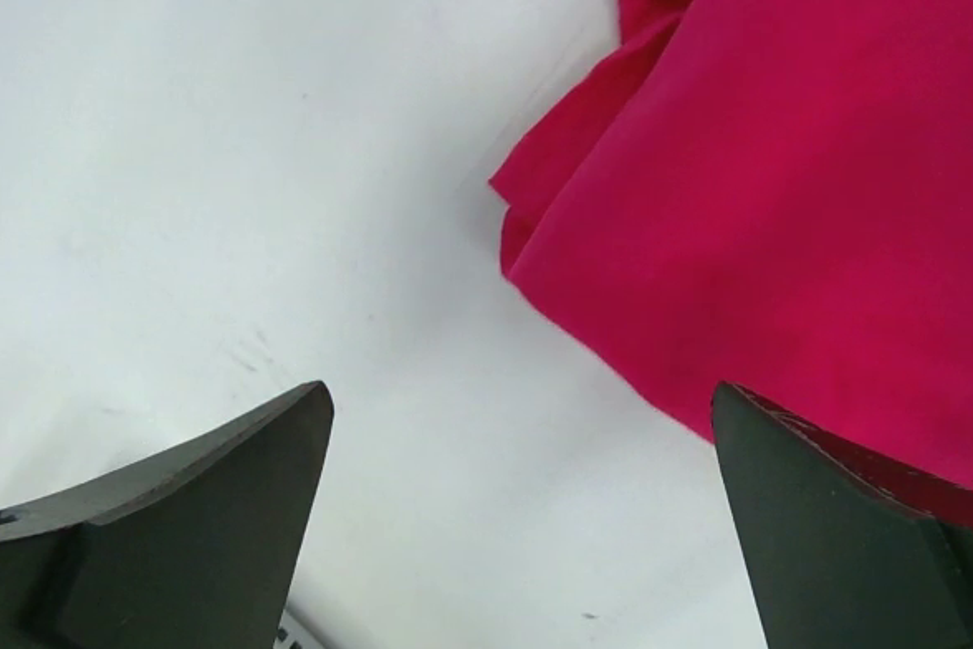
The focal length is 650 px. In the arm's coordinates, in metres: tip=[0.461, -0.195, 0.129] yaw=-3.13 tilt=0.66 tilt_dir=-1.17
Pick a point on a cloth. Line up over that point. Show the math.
Cloth: at (788, 199)
Where the gripper would land: (580, 316)
Offset right in the image ≈ 0.059 m
Offset up in the image ≈ 0.039 m
Image right, in the arm's axes = (cos(yaw), sin(yaw)) = (cos(-3.13), sin(-3.13)) = (-1.000, -0.012)
Image up, in the arm's axes = (-sin(yaw), cos(yaw)) = (0.012, -1.000)
Move = offset right * image right + offset up * image up = 0.059 * (-1.000, -0.012) + 0.039 * (0.012, -1.000) = (-0.059, -0.040) m
New position = tip + move = (0.461, -0.195) + (-0.059, -0.040) = (0.402, -0.235) m
Length of the move = sqrt((-0.059)^2 + (-0.040)^2) = 0.071 m
Lined up before the move (within 0.02 m)? 0.071 >= 0.02, so no
